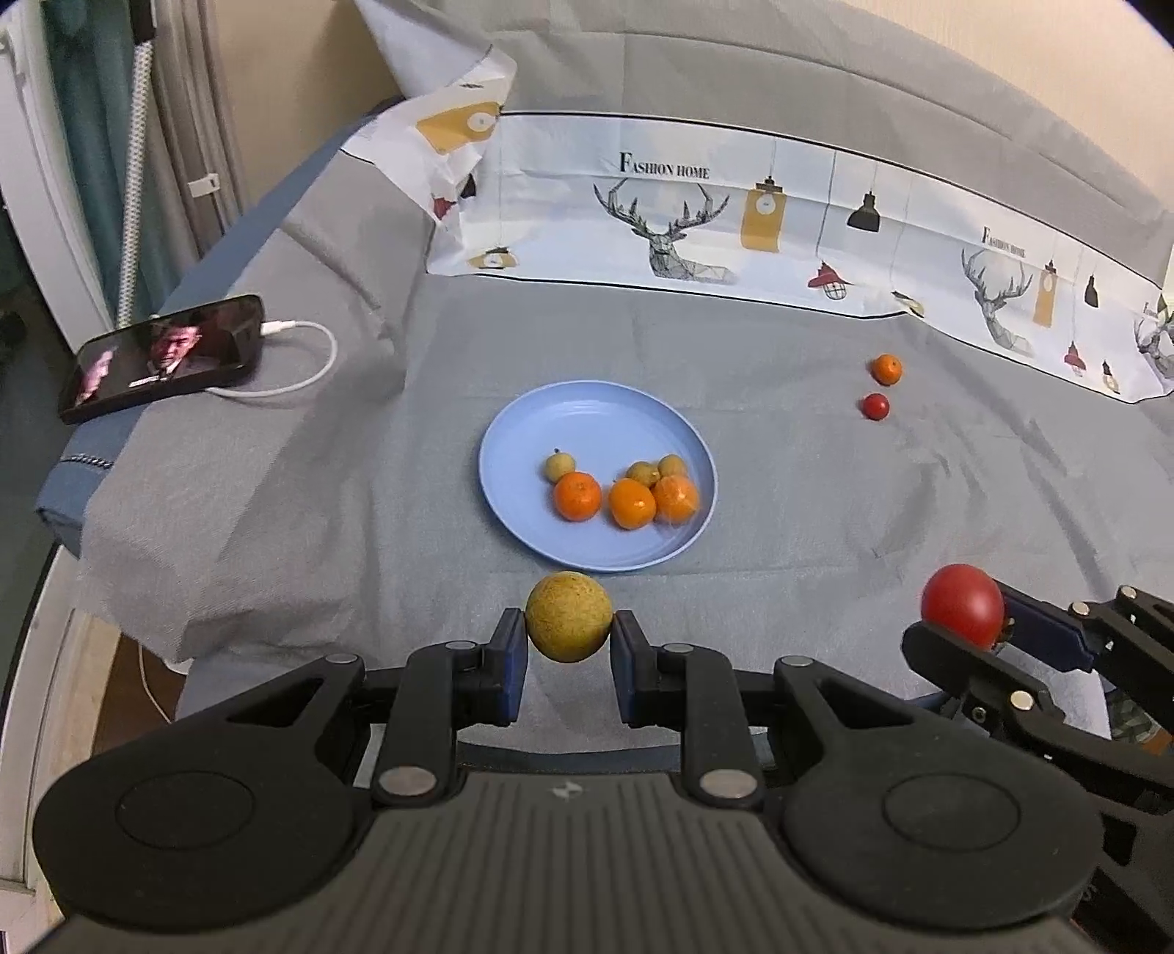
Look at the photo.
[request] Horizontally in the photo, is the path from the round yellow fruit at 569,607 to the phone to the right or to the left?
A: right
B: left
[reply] B
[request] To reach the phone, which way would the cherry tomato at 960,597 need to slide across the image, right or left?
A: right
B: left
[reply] B
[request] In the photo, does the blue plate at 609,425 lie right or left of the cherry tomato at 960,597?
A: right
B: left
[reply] B
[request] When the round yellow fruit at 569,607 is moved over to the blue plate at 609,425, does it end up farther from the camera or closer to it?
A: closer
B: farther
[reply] B
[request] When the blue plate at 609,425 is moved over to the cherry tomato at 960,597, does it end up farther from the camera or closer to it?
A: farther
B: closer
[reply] B
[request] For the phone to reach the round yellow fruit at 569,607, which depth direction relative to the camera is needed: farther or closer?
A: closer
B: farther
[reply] A
